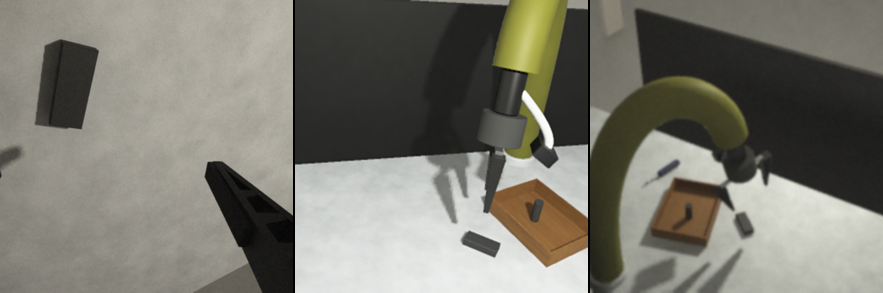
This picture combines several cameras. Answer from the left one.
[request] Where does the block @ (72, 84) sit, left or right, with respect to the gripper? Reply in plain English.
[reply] The block @ (72, 84) lies to the gripper's left.
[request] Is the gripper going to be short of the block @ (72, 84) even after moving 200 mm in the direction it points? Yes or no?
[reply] No.
